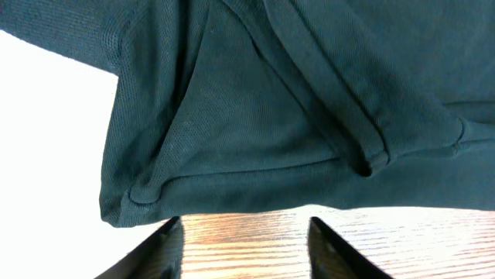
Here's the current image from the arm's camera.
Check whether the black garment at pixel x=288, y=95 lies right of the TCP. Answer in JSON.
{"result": true}
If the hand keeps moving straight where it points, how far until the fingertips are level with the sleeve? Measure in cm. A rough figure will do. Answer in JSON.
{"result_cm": 4}
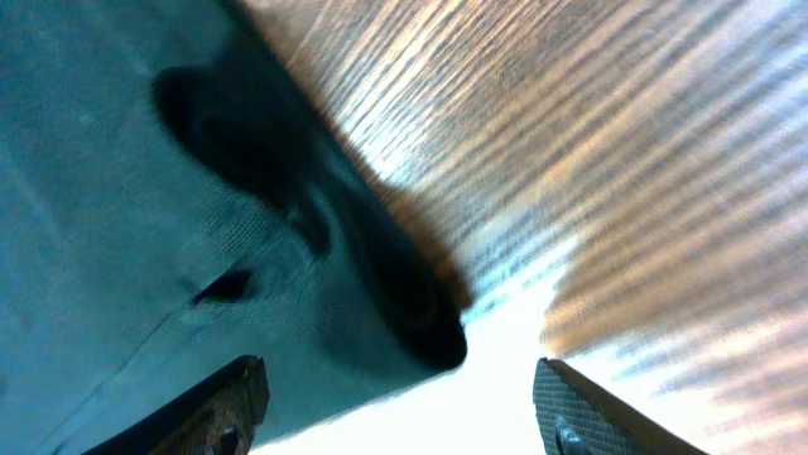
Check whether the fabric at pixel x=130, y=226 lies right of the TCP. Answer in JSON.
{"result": false}
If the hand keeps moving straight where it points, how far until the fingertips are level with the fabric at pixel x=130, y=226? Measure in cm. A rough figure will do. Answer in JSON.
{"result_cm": 4}
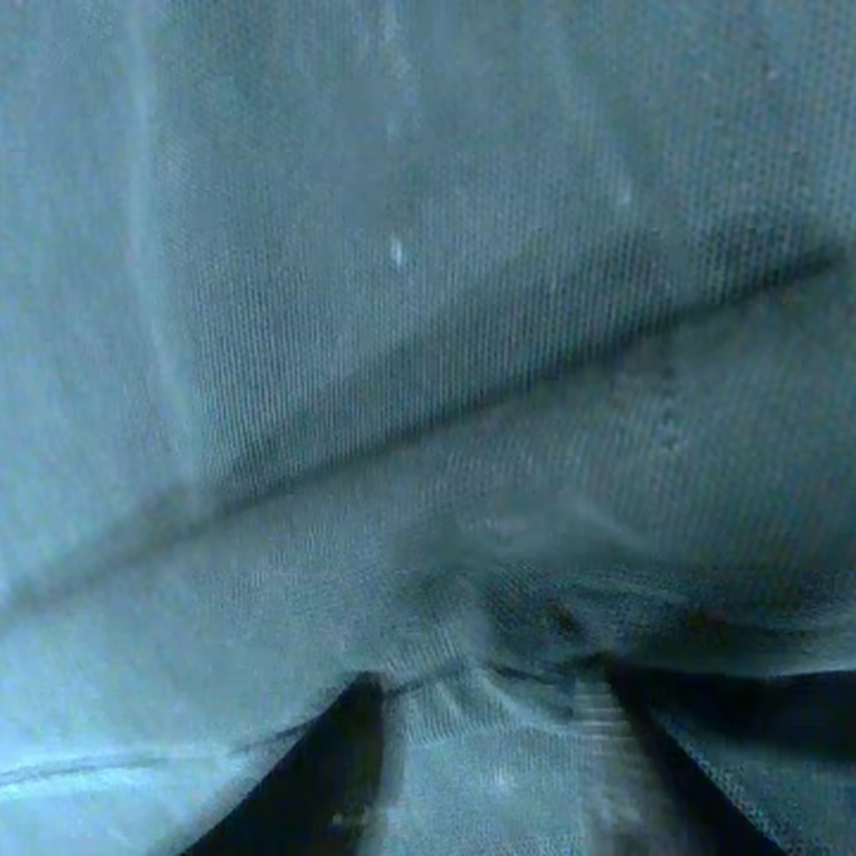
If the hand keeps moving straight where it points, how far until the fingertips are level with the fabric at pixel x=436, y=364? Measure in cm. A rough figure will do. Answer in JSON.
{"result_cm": 2}
